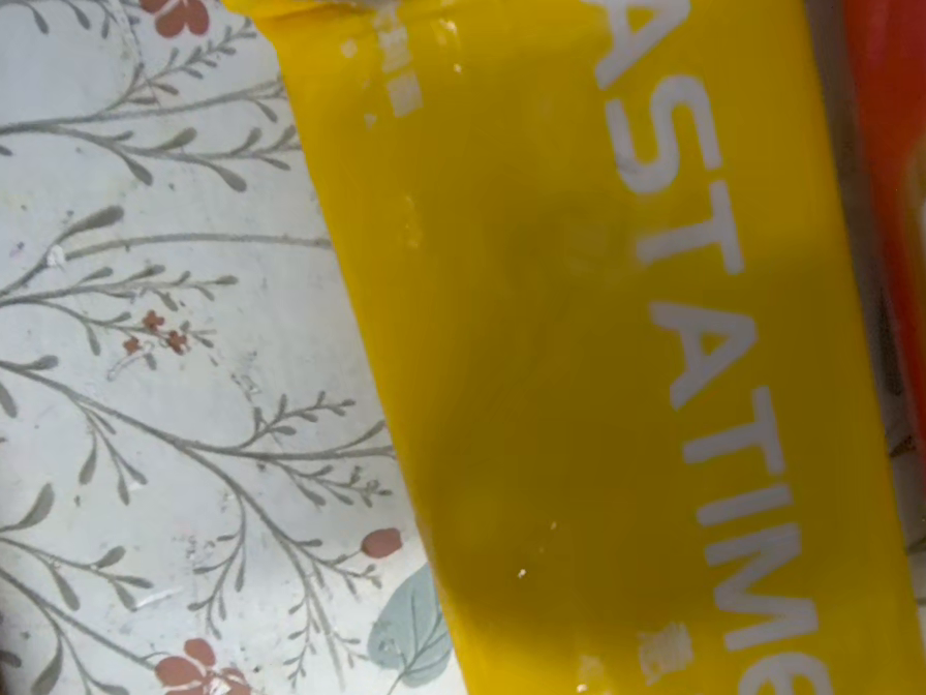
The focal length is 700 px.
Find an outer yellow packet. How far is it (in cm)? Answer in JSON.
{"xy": [610, 363], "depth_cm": 10.9}
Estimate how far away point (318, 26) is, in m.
0.111
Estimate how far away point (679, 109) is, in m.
0.104
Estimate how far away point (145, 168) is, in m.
0.133
